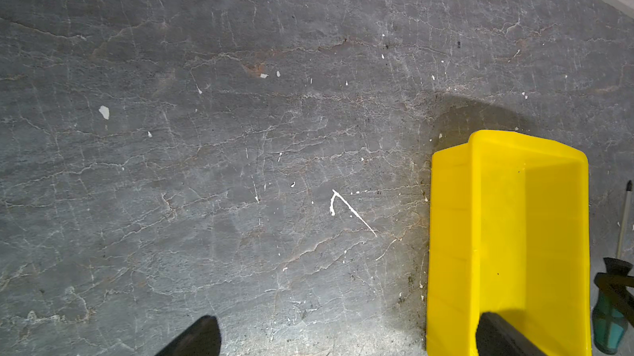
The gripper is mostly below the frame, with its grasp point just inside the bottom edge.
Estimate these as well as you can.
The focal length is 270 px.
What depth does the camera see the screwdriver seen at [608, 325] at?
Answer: About 0.329 m.
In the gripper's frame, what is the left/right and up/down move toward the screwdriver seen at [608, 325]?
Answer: Right by 0.319 m, then down by 0.207 m.
